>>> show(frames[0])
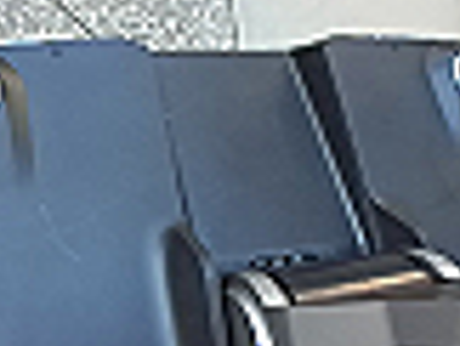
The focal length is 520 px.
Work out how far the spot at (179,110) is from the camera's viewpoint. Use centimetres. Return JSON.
{"answer_cm": 55.2}
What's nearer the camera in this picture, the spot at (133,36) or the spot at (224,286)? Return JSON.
{"answer": "spot at (224,286)"}
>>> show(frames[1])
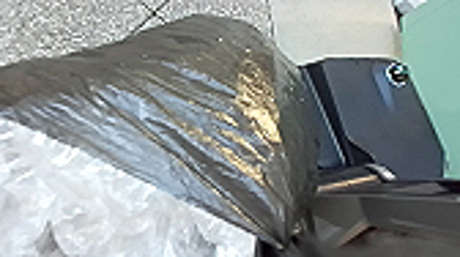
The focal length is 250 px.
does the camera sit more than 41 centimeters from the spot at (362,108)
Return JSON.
{"answer": true}
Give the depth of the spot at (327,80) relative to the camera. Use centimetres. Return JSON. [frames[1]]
{"answer_cm": 56.0}
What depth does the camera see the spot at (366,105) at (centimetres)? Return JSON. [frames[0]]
{"answer_cm": 58.9}
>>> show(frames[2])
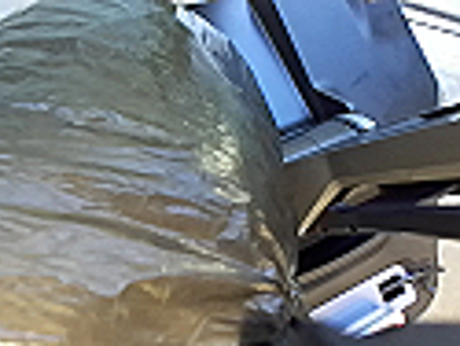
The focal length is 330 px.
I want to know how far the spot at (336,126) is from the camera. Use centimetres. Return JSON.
{"answer_cm": 42.6}
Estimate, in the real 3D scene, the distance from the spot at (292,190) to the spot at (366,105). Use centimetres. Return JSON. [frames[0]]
{"answer_cm": 12.8}
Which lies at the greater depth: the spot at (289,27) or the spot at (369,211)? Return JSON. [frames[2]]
{"answer": "spot at (289,27)"}
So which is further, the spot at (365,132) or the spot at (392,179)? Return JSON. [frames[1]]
{"answer": "spot at (365,132)"}
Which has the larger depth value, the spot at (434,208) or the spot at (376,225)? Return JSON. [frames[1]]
{"answer": "spot at (376,225)"}
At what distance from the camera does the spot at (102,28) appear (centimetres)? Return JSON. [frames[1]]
{"answer_cm": 77.4}
